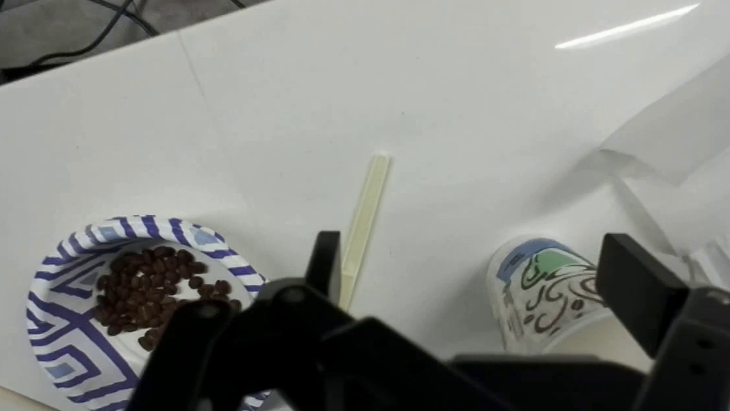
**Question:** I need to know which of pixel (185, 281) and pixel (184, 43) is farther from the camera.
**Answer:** pixel (185, 281)

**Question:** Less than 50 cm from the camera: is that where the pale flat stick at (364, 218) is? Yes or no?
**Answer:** yes

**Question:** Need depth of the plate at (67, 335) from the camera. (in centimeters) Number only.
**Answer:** 29.8

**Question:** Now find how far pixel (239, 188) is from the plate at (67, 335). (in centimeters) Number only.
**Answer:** 13.8

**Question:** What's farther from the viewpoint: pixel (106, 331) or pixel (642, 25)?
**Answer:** pixel (106, 331)

